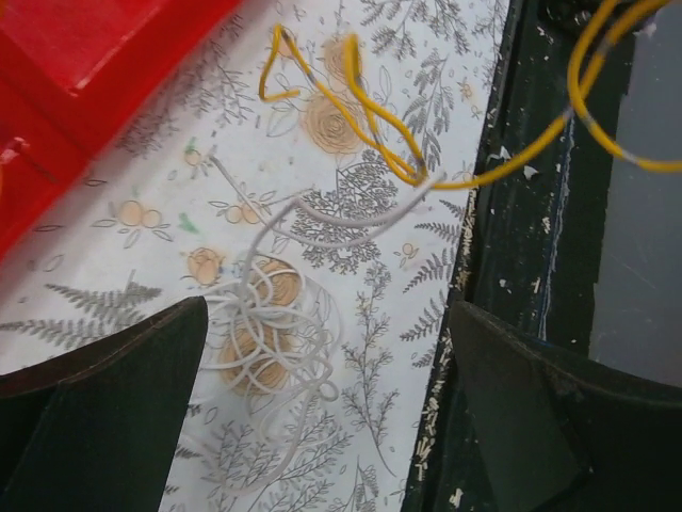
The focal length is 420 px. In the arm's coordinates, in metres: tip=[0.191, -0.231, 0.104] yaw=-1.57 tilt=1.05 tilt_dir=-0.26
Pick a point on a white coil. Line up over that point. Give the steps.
White coil: at (272, 341)
Spot straight below the gripper: (266, 310)
Gap right in the picture ≈ 0.004 m
Gap up in the picture ≈ -0.017 m
Picture right, in the arm's axes = (cos(yaw), sin(yaw)) = (cos(-1.57), sin(-1.57)) = (0.001, -1.000)
Picture up, in the arm's axes = (-sin(yaw), cos(yaw)) = (1.000, 0.001)
Move = gap right × picture right + gap up × picture up = 0.004 × (0.001, -1.000) + (-0.017) × (1.000, 0.001) = (-0.017, -0.004) m
Goal = tip + move = (0.191, -0.231) + (-0.017, -0.004) = (0.174, -0.235) m
Length of the move = √((-0.017)² + (-0.004)²) = 0.017 m
Lined up before the move (within 0.02 m)? 0.017 < 0.02, so yes
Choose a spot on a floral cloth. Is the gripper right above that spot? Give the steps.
Floral cloth: at (426, 97)
Spot straight below the gripper: (266, 310)
Gap right in the picture ≈ 0.107 m
Gap up in the picture ≈ 0.145 m
Picture right, in the arm's axes = (cos(yaw), sin(yaw)) = (cos(-1.57), sin(-1.57)) = (0.001, -1.000)
Picture up, in the arm's axes = (-sin(yaw), cos(yaw)) = (1.000, 0.001)
Move = gap right × picture right + gap up × picture up = 0.107 × (0.001, -1.000) + 0.145 × (1.000, 0.001) = (0.145, -0.107) m
Goal = tip + move = (0.191, -0.231) + (0.145, -0.107) = (0.336, -0.338) m
Length of the move = √(0.145² + (-0.107)²) = 0.180 m
Lined up (within 0.02 m)? 0.180 ≥ 0.02, so no
